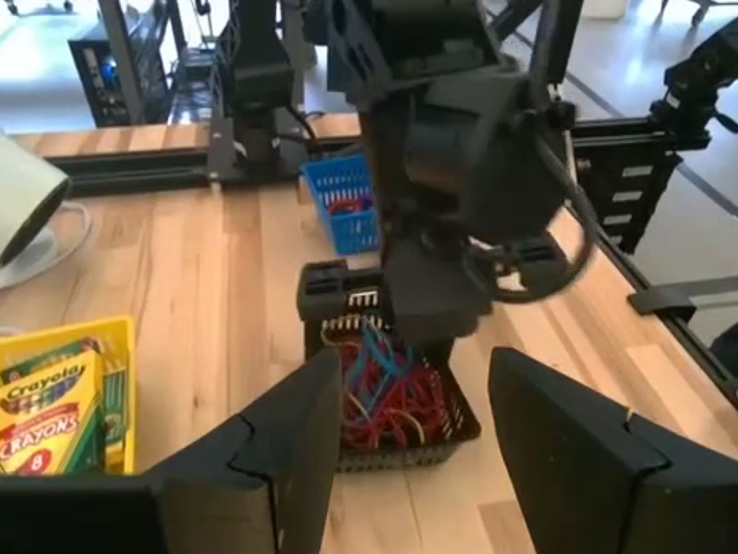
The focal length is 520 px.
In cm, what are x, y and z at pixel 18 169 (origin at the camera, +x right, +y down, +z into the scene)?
(-30.9, -9.5, 45.2)

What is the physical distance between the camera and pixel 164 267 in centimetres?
52.9

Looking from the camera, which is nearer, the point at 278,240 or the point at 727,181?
the point at 278,240

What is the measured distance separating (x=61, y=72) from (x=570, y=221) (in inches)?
136.66

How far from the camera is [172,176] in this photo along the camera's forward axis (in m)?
0.637

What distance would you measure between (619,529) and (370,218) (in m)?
0.467

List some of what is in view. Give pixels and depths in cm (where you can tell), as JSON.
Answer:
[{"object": "black mesh tray", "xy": [395, 407]}, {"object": "crayon box", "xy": [42, 407], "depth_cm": 35.0}]

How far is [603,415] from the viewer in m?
0.073

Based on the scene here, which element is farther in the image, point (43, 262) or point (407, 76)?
point (43, 262)

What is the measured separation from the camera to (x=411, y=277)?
300 millimetres

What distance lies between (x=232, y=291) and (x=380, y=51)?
0.310 metres

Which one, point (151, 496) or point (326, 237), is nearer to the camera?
point (151, 496)

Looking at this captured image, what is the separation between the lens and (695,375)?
43.2 centimetres

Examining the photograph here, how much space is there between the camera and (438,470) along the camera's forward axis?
0.365 metres

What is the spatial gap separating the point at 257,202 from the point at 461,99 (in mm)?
426

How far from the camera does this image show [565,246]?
56.6 cm

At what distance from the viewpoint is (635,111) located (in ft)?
9.252

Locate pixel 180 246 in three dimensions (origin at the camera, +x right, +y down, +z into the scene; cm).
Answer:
(-20.3, -3.2, 55.5)
